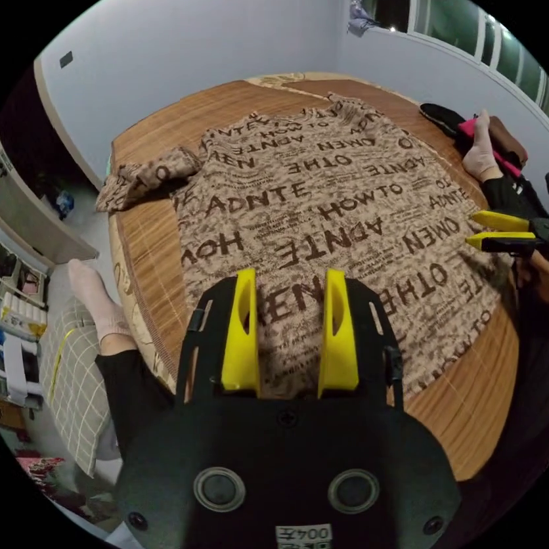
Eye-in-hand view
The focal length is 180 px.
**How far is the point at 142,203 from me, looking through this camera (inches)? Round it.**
Maybe 13 inches.

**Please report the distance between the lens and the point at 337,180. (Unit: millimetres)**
Approximately 321 millimetres.

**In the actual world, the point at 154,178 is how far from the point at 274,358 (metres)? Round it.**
It's about 0.38 metres.

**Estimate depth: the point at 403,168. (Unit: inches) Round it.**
I'd estimate 13 inches.

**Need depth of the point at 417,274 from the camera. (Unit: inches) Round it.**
Somewhere near 9 inches.

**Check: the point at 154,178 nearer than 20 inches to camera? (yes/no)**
Yes

